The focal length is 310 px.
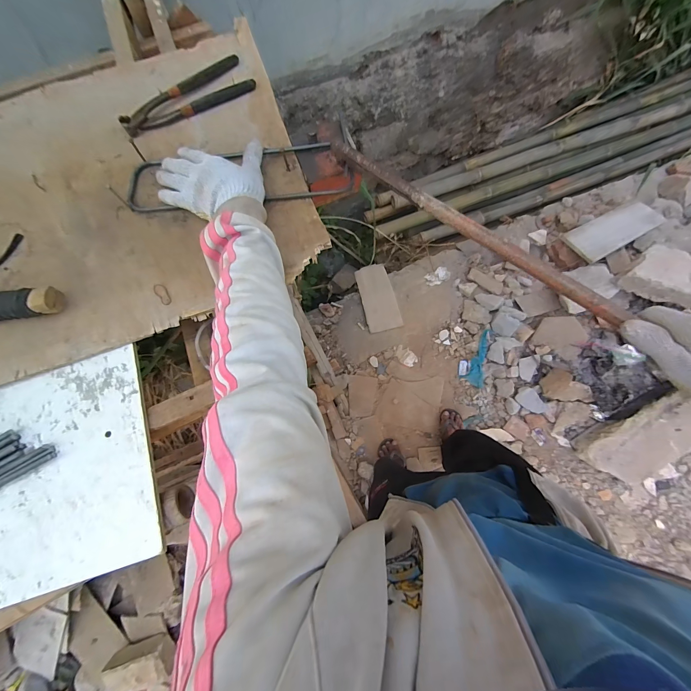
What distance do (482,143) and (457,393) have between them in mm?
1534

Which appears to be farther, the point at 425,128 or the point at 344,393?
the point at 425,128

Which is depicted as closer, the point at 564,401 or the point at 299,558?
the point at 299,558

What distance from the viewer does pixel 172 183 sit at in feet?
1.540

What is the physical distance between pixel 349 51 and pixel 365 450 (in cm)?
160.9

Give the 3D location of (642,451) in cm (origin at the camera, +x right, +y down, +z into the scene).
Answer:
(113.7, 40.4, 118.8)

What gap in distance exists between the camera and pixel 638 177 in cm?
160.6

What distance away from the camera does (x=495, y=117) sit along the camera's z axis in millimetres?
1727

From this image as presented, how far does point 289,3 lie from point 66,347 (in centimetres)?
127.1

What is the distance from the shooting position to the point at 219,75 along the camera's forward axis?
0.532 metres

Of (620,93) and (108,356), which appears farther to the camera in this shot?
(620,93)

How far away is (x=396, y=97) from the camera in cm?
142.1

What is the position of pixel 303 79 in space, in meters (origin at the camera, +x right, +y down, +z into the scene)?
(-0.169, -1.080, 1.263)

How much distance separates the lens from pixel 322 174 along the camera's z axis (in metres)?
0.497

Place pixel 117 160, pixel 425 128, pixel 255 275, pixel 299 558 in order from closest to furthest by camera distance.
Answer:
pixel 299 558 < pixel 255 275 < pixel 117 160 < pixel 425 128

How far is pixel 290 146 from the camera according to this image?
1.690ft

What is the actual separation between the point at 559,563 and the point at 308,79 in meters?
1.646

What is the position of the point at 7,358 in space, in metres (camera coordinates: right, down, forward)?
(-0.460, 0.017, 0.423)

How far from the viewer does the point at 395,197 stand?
1.726 m

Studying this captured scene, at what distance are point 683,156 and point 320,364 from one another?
2147 mm

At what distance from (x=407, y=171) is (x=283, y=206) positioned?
160.9cm

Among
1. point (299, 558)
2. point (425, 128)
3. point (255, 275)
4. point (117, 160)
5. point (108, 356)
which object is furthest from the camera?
point (425, 128)

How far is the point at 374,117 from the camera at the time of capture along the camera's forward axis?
56.31 inches
